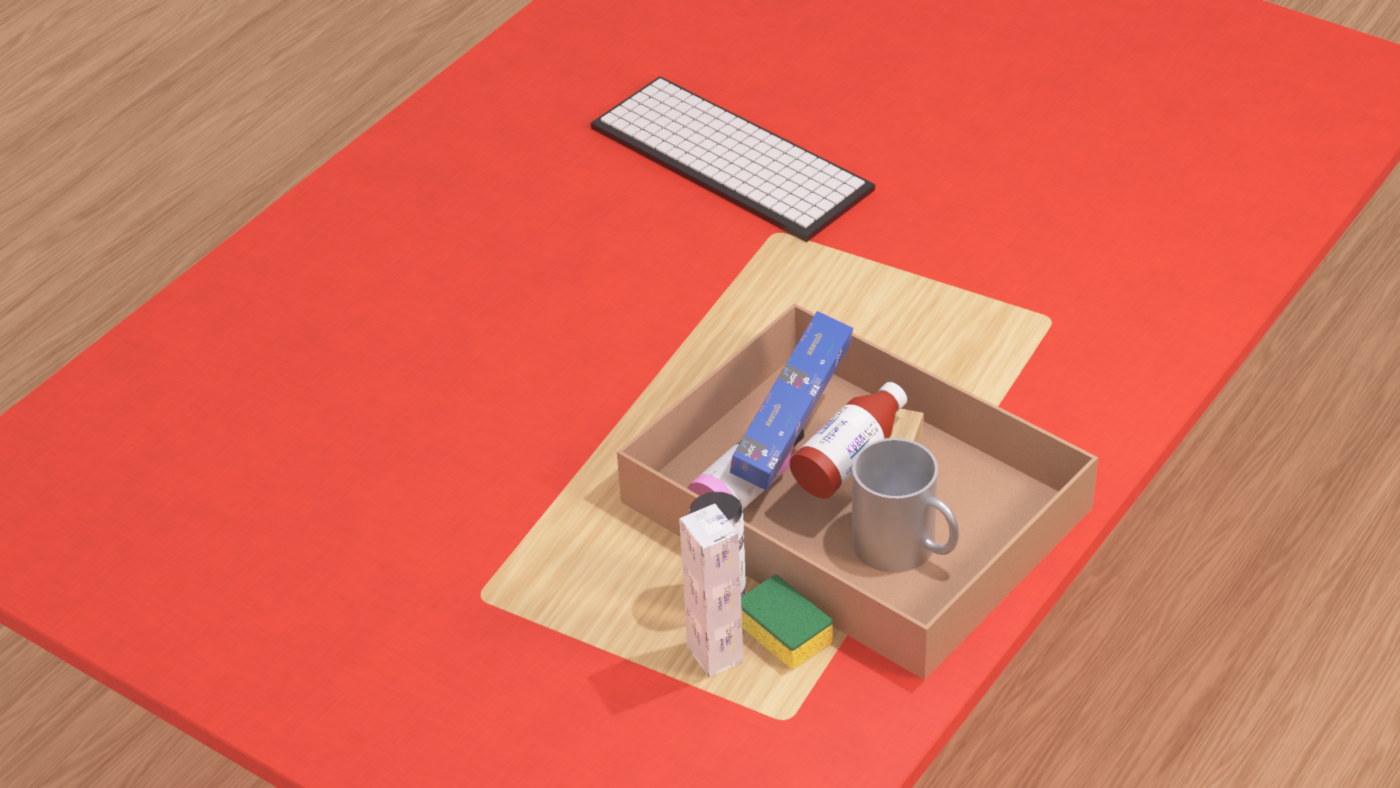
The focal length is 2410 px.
**In this photo, does the spot at 746,402 lie less than 4 meters from the point the shot was taken from?**
yes

**What's the camera depth reading for the spot at 995,539?**
2.5 meters

**Is the camera closer to the spot at 158,23 than to the sponge at pixel 785,621?**
no

**Which lies at the greater depth: the box at pixel 791,400 or the spot at 1328,178?**
the spot at 1328,178

